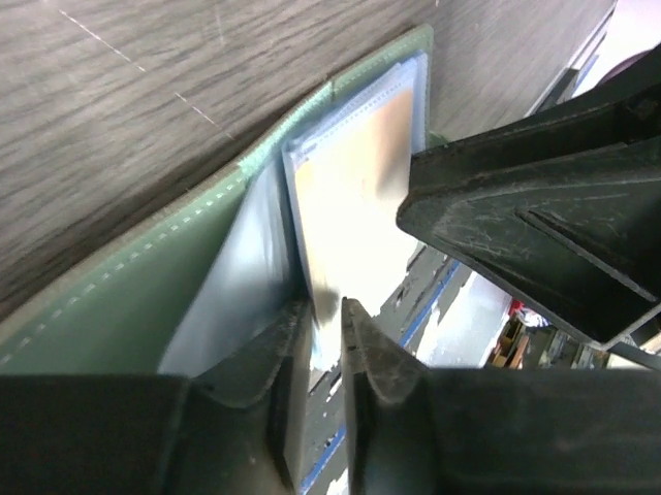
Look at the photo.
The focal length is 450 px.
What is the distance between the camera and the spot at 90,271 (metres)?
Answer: Approximately 0.078 metres
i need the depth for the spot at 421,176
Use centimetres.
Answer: Approximately 15.9 centimetres
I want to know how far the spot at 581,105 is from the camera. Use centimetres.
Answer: Approximately 15.0 centimetres
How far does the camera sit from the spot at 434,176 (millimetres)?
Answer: Approximately 157 millimetres
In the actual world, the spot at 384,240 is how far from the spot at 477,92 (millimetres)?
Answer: Approximately 112 millimetres
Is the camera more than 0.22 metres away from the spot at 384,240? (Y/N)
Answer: N
